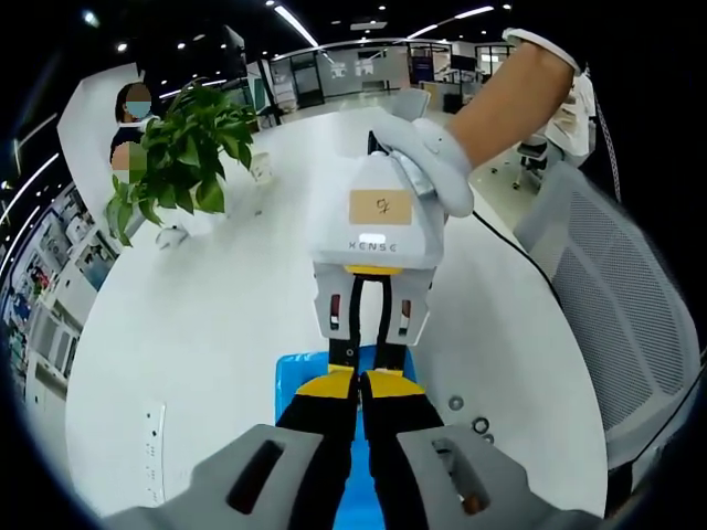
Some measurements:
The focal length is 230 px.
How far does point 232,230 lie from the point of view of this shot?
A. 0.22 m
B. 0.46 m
B. 0.46 m
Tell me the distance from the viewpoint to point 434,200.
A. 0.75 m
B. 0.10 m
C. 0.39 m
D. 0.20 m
B. 0.10 m
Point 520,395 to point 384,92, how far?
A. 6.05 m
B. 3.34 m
A. 6.05 m
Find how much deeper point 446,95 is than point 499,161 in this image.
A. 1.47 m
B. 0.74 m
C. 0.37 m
A. 1.47 m
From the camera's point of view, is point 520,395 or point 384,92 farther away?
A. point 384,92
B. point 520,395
A. point 384,92
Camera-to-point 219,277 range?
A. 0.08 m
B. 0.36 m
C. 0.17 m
B. 0.36 m
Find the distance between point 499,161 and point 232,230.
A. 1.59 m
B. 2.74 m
B. 2.74 m
